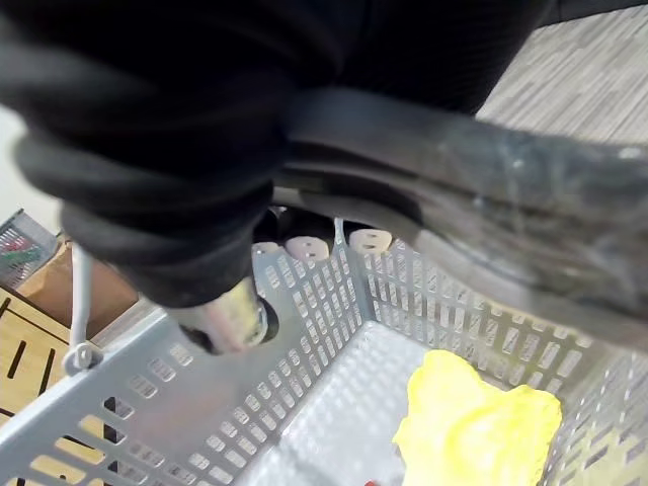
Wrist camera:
the basket handle at pixel (456, 193) distance to camera: 5.6cm
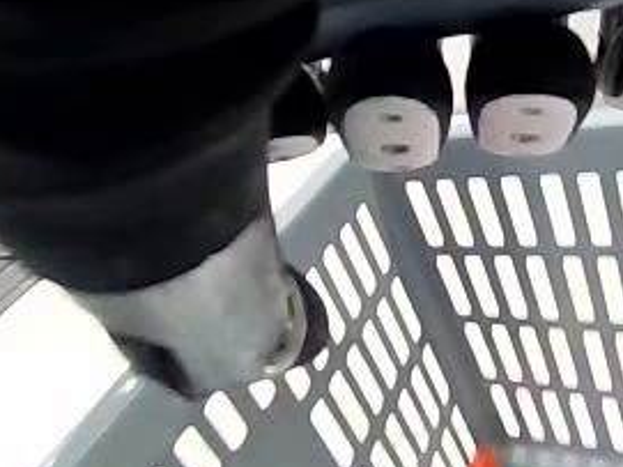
the point at (286, 461) distance to camera: 25.4cm
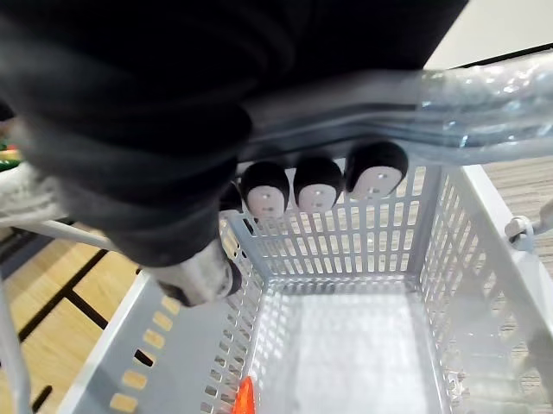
the handle at pixel (524, 235) distance to camera: 11.9cm
